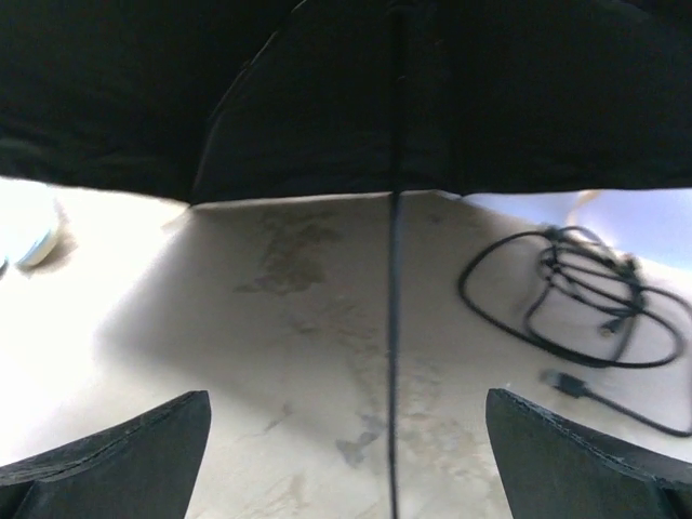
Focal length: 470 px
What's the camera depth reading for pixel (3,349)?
0.510 m
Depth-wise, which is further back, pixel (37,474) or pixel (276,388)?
Pixel (276,388)
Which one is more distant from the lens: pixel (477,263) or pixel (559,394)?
Pixel (477,263)
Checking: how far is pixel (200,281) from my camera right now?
0.594 m
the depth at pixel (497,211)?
0.726 m
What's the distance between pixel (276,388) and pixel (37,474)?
0.434 m
